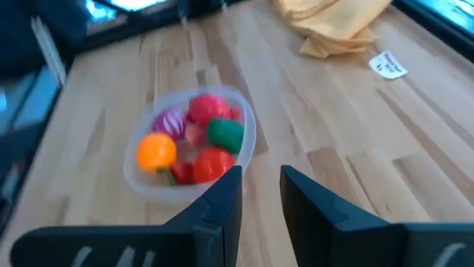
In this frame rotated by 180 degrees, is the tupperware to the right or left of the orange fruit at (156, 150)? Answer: left
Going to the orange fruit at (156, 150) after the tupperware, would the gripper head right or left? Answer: left
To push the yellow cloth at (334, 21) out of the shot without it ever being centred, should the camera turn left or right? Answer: left
